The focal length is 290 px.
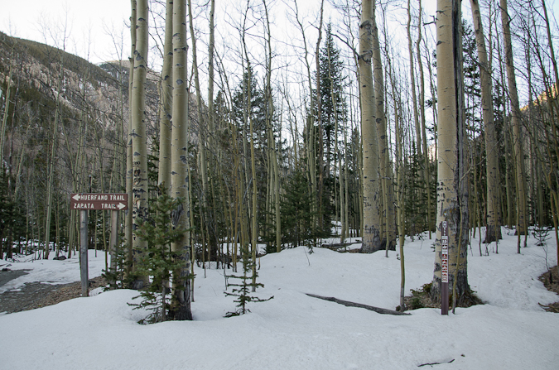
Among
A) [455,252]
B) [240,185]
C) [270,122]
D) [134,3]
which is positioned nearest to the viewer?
[455,252]

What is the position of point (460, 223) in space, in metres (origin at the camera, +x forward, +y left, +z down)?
(4.01, -2.50, 0.54)

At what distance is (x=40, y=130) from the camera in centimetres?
2781

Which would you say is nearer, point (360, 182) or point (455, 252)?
point (455, 252)

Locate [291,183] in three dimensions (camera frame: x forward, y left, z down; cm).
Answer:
(887, -35, -5)

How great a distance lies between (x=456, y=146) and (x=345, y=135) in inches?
543

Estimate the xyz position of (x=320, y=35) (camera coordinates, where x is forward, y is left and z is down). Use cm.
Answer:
(1212, -170, -627)

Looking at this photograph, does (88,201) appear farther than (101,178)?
No

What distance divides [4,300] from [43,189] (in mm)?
15254

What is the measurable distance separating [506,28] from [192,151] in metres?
9.47

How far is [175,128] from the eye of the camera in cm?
355

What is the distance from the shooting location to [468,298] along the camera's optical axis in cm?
419

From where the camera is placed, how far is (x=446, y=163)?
412cm

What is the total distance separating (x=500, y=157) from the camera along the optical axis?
49.0ft

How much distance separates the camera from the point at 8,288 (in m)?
6.88

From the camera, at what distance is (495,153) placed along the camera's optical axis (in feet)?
29.7

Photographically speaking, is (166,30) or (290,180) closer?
(166,30)

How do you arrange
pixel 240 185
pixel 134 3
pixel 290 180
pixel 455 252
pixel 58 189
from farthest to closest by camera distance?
pixel 58 189 > pixel 290 180 > pixel 134 3 > pixel 240 185 > pixel 455 252

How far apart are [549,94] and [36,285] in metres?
11.2

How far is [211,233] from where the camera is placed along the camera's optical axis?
26.7 feet

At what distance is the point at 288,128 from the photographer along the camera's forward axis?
19.5m

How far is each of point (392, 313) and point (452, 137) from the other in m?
2.63

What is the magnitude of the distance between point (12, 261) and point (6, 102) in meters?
6.93
